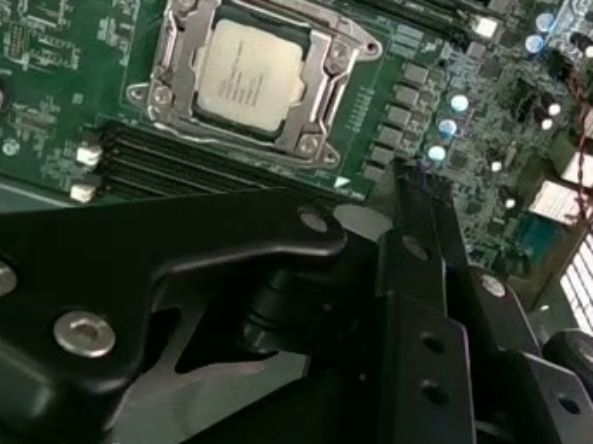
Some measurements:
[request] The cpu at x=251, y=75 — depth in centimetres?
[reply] 30.7
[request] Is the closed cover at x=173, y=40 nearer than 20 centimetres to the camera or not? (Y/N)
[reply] N
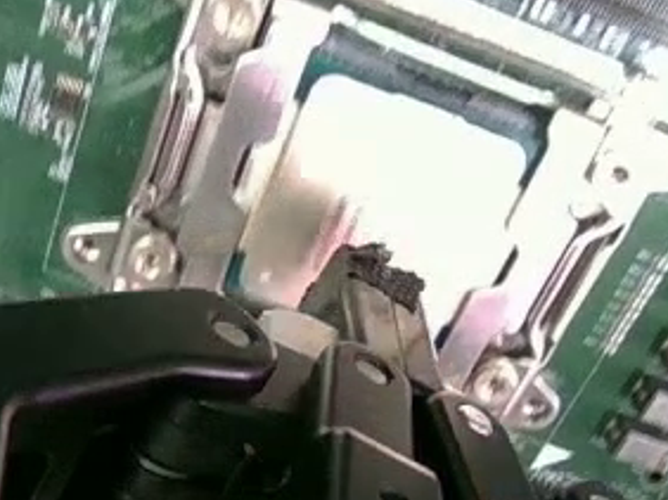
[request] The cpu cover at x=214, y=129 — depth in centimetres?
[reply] 16.0
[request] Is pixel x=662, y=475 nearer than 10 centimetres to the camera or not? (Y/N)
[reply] N
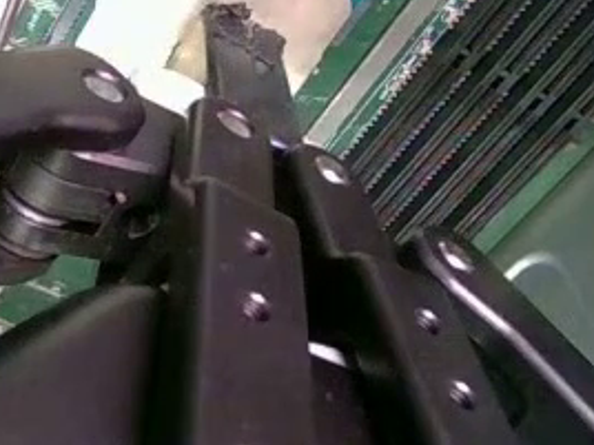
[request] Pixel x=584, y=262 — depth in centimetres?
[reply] 20.0
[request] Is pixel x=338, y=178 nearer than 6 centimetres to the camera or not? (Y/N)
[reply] N
